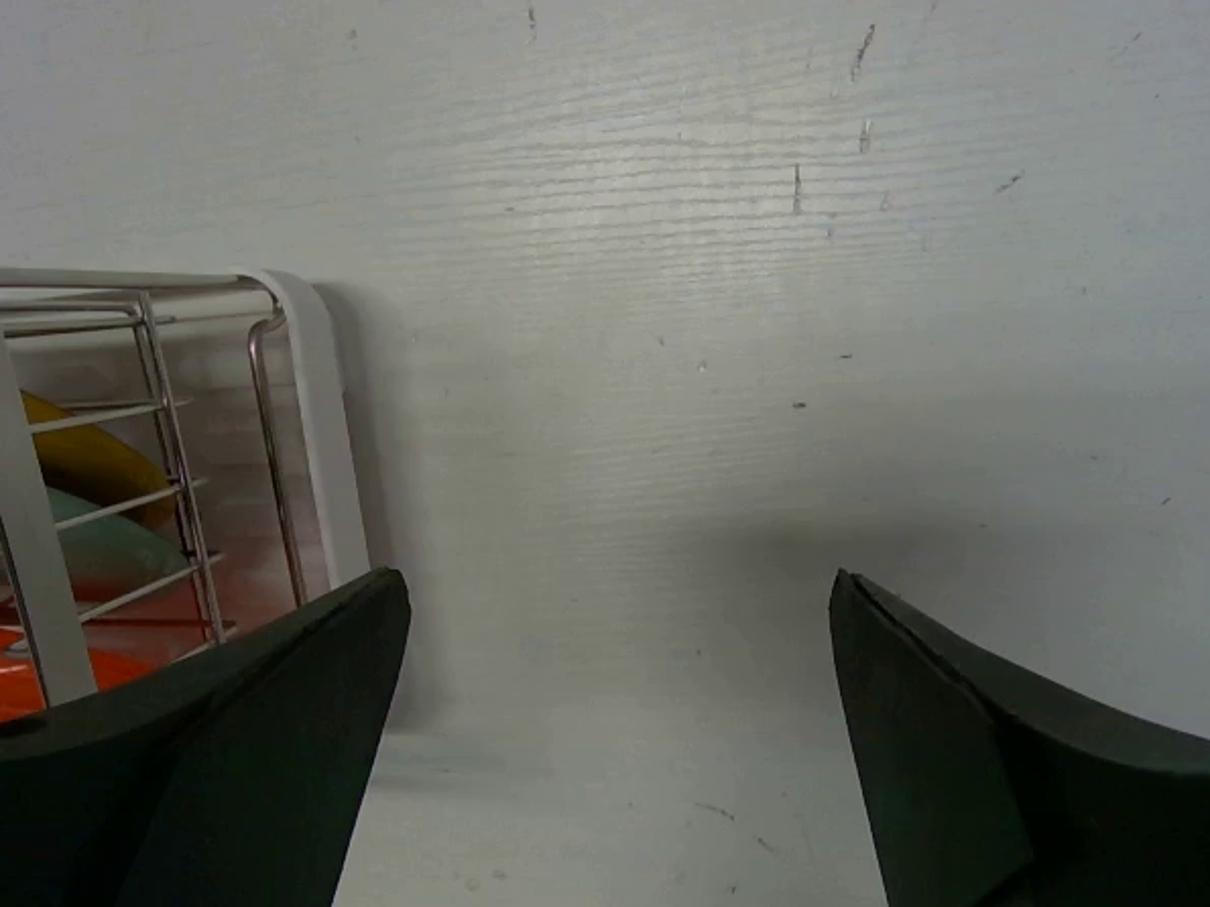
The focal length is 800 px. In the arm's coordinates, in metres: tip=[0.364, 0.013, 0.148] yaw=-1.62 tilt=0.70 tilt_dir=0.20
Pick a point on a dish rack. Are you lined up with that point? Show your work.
Dish rack: pixel (218, 365)
Going straight down, the gripper lands at: (712, 468)
Offset right in the picture: about -0.173 m
Offset up in the picture: about 0.035 m
Picture right, in the arm's axes = (cos(yaw), sin(yaw)) = (cos(-1.62), sin(-1.62)) = (-0.049, -0.999)
Picture up, in the arm's axes = (-sin(yaw), cos(yaw)) = (0.999, -0.049)
Move = offset right * picture right + offset up * picture up = -0.173 * (-0.049, -0.999) + 0.035 * (0.999, -0.049) = (0.043, 0.171) m
Target = tip + move = (0.364, 0.013) + (0.043, 0.171) = (0.407, 0.184) m
Length of the move = sqrt(0.043^2 + 0.171^2) = 0.176 m
Lined up (within 0.02 m)? 0.176 >= 0.02, so no
